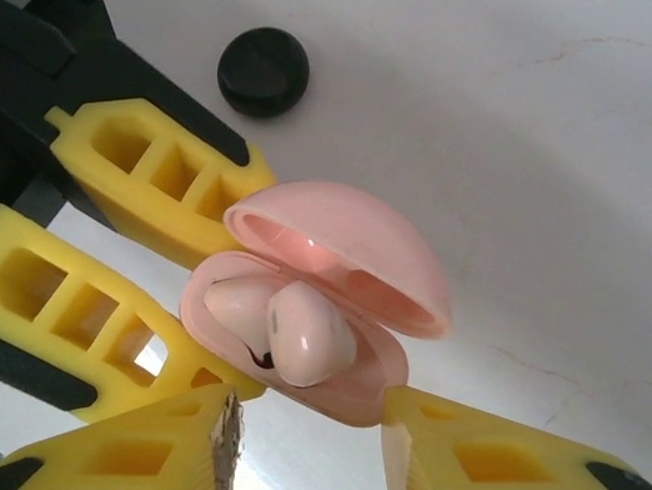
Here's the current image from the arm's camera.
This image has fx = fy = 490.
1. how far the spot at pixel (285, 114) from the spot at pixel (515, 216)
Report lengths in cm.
12.9 cm.
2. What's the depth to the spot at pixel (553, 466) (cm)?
6.4 cm.
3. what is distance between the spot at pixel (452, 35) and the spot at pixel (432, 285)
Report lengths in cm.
21.3 cm.
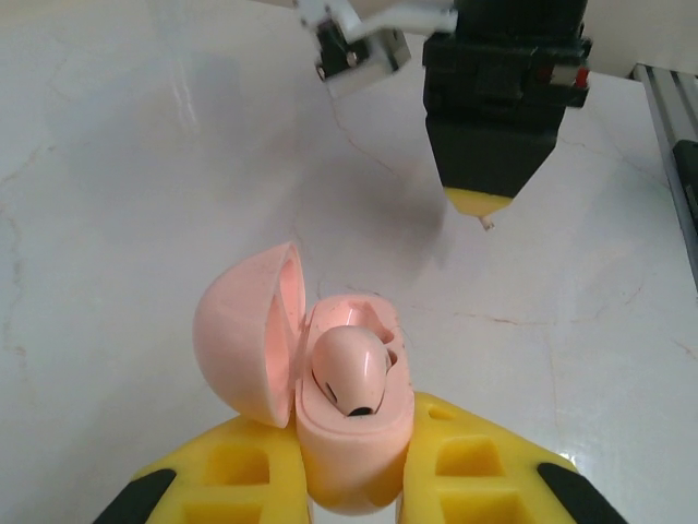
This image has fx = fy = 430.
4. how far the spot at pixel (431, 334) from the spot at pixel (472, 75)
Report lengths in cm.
13.3 cm.
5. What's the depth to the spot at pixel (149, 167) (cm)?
32.7 cm.
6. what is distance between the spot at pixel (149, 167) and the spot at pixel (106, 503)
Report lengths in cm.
23.6 cm.
